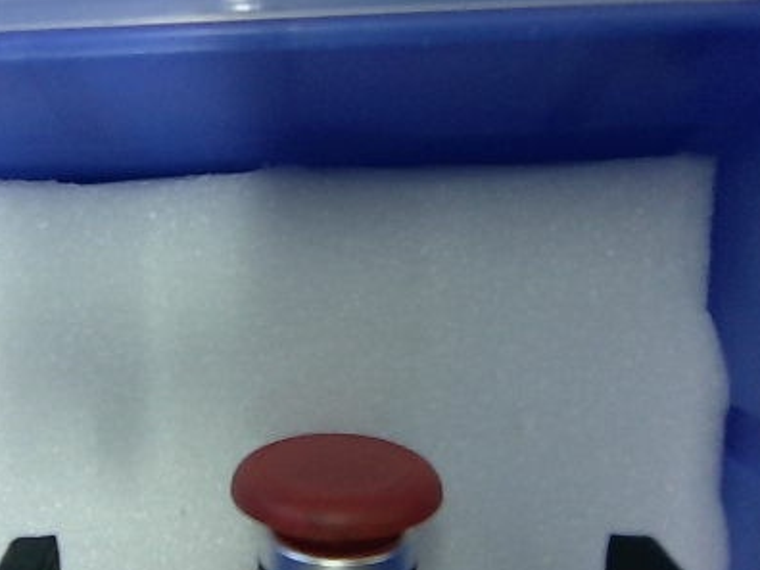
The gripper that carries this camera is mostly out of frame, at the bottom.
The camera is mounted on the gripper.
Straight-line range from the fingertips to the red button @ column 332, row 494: 0.6 inches.
